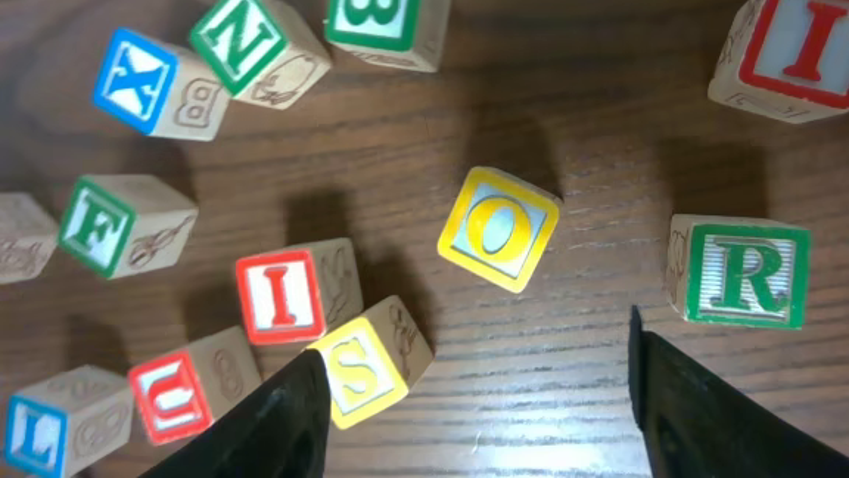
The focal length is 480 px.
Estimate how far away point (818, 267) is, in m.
0.152
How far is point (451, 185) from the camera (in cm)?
17.7
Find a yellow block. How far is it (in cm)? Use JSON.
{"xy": [493, 192], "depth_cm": 14.2}
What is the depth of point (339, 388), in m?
0.158
